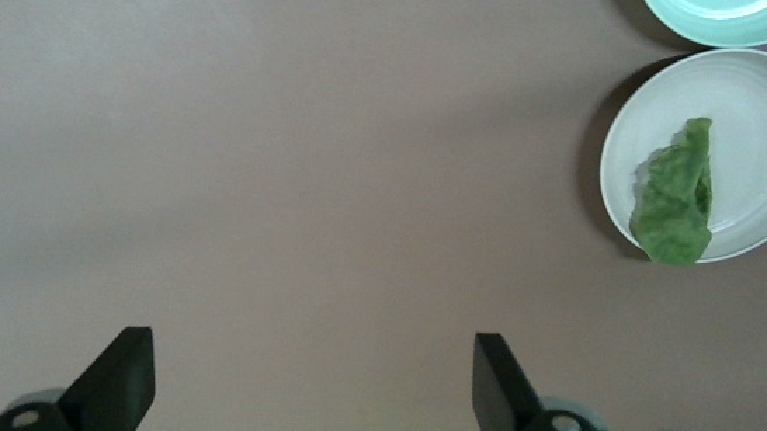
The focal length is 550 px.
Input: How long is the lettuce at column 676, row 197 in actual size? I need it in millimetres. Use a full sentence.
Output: The estimate for the length of the lettuce at column 676, row 197 is 111 millimetres.
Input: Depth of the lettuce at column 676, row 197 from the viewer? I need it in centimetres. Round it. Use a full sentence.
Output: From the viewpoint of this photo, the lettuce at column 676, row 197 is 47 centimetres away.
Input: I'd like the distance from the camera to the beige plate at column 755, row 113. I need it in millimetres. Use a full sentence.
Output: The beige plate at column 755, row 113 sits 482 millimetres from the camera.
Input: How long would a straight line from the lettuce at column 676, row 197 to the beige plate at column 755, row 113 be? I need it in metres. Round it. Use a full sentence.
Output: Between the lettuce at column 676, row 197 and the beige plate at column 755, row 113, the distance is 0.11 metres.
